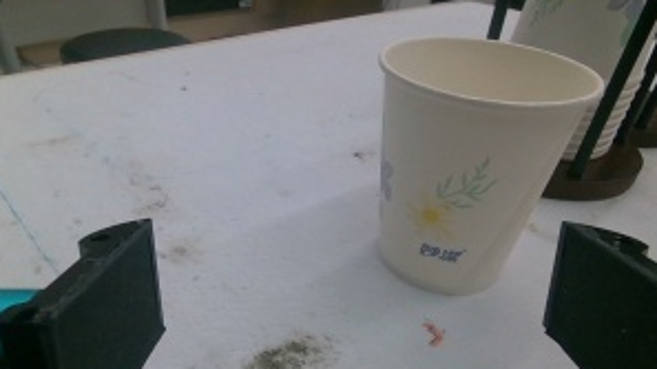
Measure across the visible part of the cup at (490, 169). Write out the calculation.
Real span: about 9.6 cm
Endpoints: (489, 284), (492, 41)
Span in pixels = sqrt((492 - 489)^2 + (284 - 41)^2) = 243 px
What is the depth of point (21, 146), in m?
0.27
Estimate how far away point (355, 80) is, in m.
0.40
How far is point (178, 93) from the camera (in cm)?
35.1
